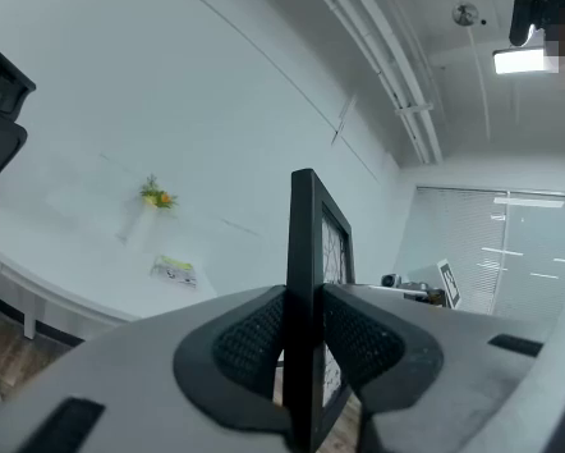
Could you estimate how far pixel (363,42) is from the camera (metres)? Tell me briefly.
Answer:
Approximately 0.980 m.
please estimate depth for pixel (464,211)
[metres] Tell me briefly.
Answer:
1.571 m.
If I'm looking through this camera, how far away is pixel (174,45) (metres)? Tell me briefly.
Answer:
0.684 m from the camera.
camera to pixel (175,229) distance pls
[metres] Tell me briefly.
Answer:
0.938 m, roughly.
